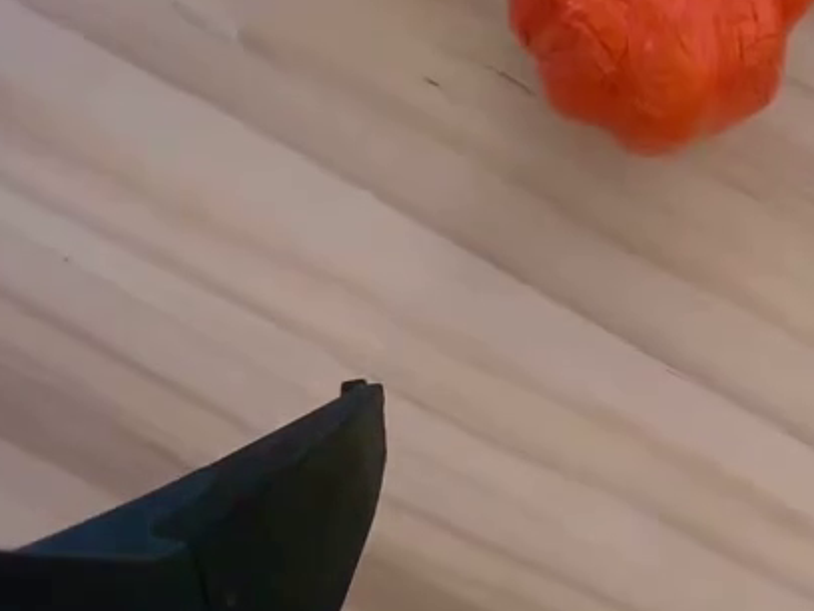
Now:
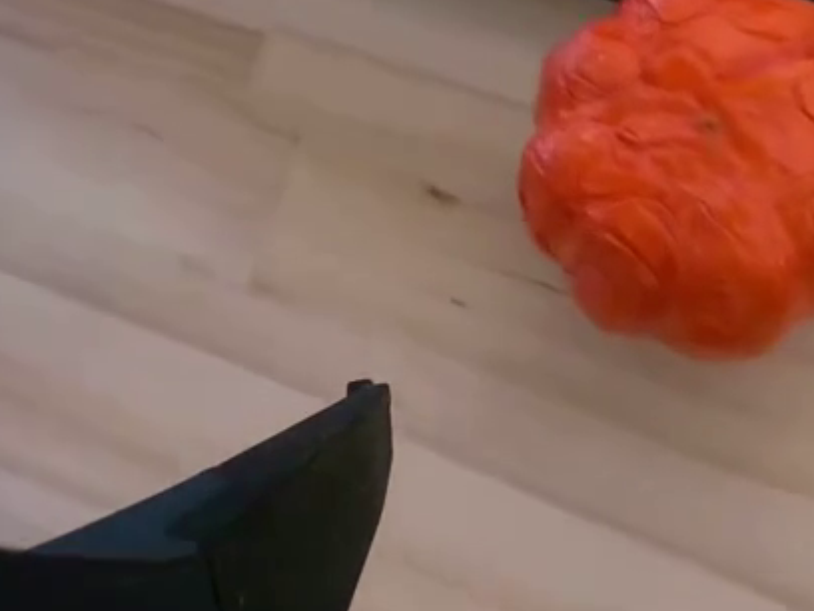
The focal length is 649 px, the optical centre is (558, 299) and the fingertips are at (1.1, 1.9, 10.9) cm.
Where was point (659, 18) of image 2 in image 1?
out of view
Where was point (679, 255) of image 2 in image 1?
[635, 50]
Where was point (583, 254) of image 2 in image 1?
[558, 41]
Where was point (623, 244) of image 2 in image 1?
[593, 34]
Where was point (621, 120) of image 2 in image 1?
out of view
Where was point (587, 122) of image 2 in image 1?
out of view
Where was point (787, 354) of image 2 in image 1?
[692, 165]
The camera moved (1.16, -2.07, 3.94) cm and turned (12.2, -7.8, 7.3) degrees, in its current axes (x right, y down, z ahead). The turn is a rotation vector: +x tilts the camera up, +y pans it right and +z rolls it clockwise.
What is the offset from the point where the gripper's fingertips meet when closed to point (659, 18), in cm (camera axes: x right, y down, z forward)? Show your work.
Match in image 1: out of view, so can't triangulate
Estimated depth ≈ 12.4 cm
Right of the camera = (x - centre x) · depth / focal length = (659 - 558) · 12.4 / 649 = 1.9 cm
Down from the camera = (y - centre y) · depth / focal length = (18 - 299) · 12.4 / 649 = -5.4 cm
From the fingertips = (right, down, depth) - fingertips = (1.9, -5.4, 12.4) - (1.1, 1.9, 10.9) = (0.8, -7.3, 1.5) cm
If I closed now, would that point be between the fingertips? no
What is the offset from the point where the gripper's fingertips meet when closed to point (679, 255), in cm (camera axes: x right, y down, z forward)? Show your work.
Match in image 1: (635, 50)
Lens distortion: small
With the camera's turn undone = (635, 50) rotated by (-12.2, 7.8, -7.3) degrees = (697, 182)
Parallax in y = 182 - 255 = -73 px
Pixels from centre = 182 - 299 = -117 px
Depth = (focal length · move down - pixels from centre · move ahead) / parallax = (649 · (-2.07) - (-117) · 3.94) / (-73) = (-1343.43 - (-460.98)) / (-73) = -882.45 / (-73) = 12.1 cm
Right of the camera = (x - centre x) · depth / focal length = (679 - 558) · 12.1 / 649 = 2.3 cm
Down from the camera = (y - centre y) · depth / focal length = (255 - 299) · 12.1 / 649 = -0.8 cm
From the fingertips = (right, down, depth) - fingertips = (2.3, -0.8, 12.1) - (1.1, 1.9, 10.9) = (1.2, -2.7, 1.2) cm
If I closed now, would that point be between the fingertips? no
